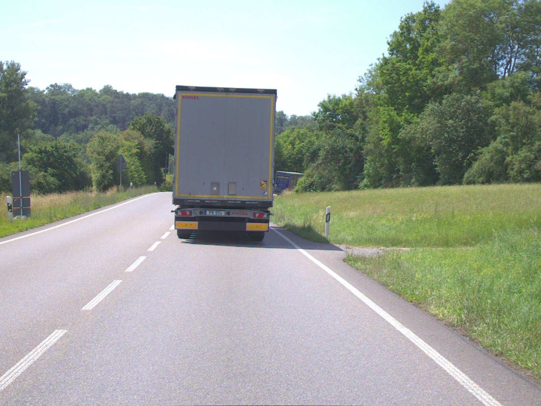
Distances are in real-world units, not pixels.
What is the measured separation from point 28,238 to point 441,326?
60.0 feet

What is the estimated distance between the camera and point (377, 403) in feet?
26.7

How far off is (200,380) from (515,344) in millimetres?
3547

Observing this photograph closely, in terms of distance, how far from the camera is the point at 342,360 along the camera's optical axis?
10.3 m

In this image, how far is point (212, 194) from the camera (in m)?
28.6

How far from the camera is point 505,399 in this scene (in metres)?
8.57

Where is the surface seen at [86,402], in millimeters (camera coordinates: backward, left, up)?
(-8070, 1280, -1383)

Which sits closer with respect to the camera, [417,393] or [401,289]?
[417,393]

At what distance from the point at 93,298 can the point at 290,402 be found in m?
7.34

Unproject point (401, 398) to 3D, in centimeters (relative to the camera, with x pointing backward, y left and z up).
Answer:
(-855, -96, -143)

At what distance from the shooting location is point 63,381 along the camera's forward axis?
29.8 feet

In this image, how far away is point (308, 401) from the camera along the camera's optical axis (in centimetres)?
831

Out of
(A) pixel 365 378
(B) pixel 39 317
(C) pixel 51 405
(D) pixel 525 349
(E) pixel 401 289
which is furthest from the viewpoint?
(E) pixel 401 289

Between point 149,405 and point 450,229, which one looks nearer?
point 149,405

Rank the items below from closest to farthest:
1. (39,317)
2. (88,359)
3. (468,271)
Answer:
1. (88,359)
2. (39,317)
3. (468,271)

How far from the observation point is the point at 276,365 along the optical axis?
998 cm

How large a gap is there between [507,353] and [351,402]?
3.14 metres

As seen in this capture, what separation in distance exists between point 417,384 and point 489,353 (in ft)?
7.20

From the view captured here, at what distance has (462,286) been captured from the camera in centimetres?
1726

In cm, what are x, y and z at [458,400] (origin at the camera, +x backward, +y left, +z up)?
(-848, -137, -143)

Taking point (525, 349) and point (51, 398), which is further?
point (525, 349)

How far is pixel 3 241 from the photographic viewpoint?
27898mm

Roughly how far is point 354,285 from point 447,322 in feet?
15.8
